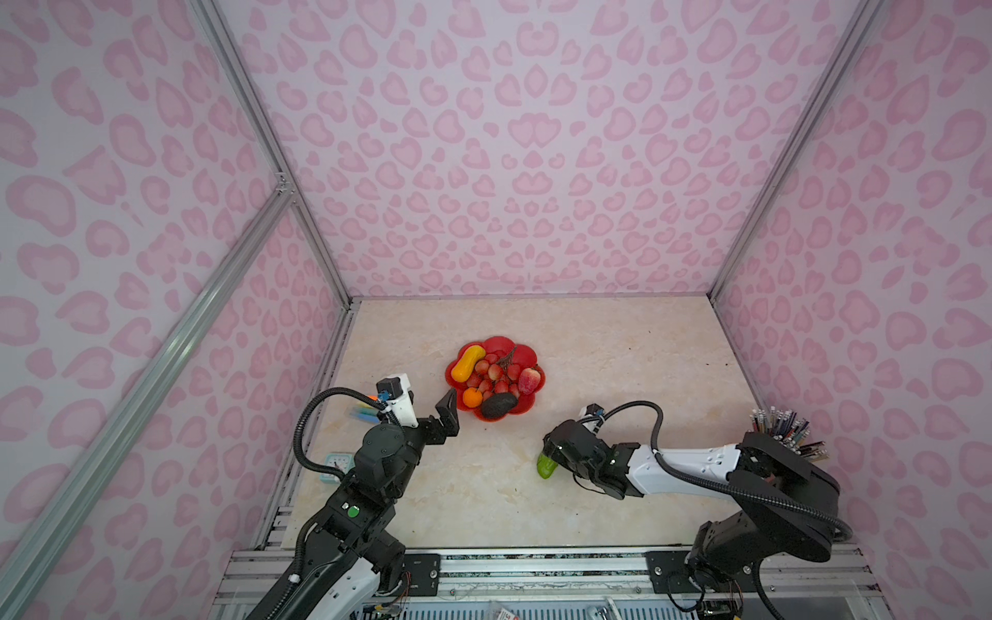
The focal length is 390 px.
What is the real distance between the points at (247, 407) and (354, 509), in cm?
45.6
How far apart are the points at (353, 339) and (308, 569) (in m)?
0.746
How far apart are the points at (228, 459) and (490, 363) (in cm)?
58.7
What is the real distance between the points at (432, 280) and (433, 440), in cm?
66.2
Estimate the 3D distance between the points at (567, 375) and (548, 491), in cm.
31.0
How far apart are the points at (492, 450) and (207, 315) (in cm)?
62.5
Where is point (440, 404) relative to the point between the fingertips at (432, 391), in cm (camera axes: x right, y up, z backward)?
3.0, -0.9, 8.6
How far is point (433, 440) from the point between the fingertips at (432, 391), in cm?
10.7
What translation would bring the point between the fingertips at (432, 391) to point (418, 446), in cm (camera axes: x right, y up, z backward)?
-0.2, -7.4, 10.9
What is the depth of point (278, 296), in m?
0.943
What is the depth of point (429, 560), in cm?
76.7
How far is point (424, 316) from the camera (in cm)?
120.4
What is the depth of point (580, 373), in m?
1.053
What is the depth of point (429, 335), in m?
1.140
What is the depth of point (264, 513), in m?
0.874
